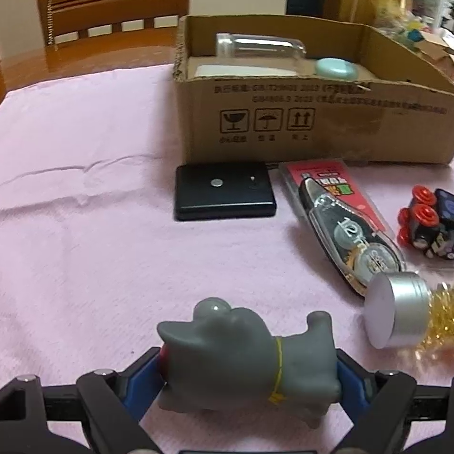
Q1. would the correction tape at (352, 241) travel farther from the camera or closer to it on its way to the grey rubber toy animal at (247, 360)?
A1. closer

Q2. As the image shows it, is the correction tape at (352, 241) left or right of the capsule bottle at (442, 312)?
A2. left

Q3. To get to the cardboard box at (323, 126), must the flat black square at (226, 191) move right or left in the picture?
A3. right

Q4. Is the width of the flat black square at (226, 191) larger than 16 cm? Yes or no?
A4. No

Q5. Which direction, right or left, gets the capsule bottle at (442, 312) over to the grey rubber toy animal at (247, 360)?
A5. left

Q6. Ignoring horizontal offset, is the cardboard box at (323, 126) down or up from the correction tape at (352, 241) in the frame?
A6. up

